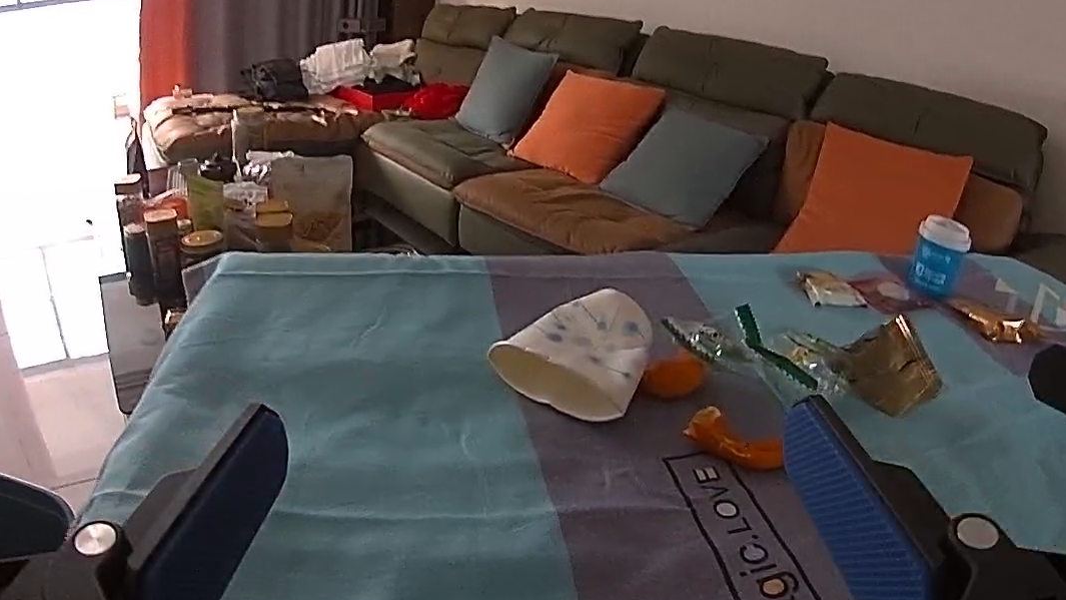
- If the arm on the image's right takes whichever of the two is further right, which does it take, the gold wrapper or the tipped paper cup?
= the gold wrapper
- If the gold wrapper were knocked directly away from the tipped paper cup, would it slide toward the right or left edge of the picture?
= right
